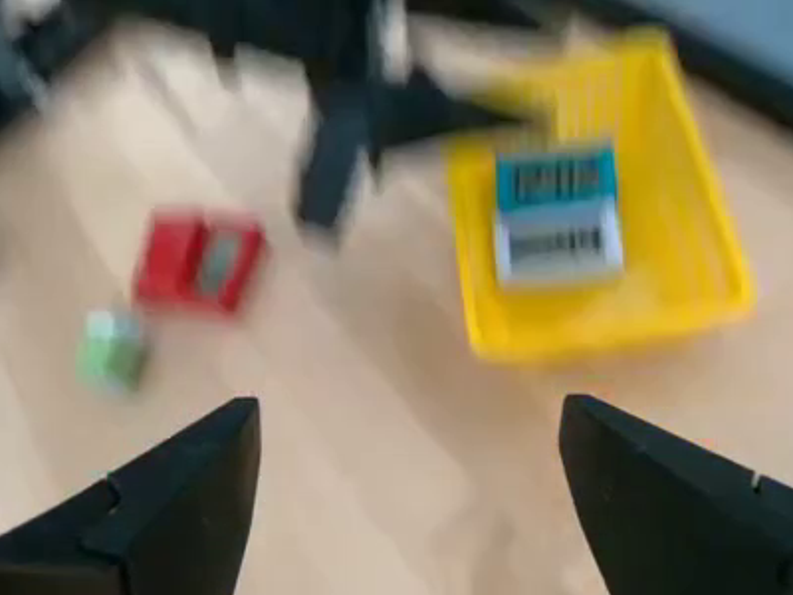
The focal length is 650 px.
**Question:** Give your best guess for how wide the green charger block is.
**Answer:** 3.5 cm

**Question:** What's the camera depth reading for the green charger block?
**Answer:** 36.9 cm

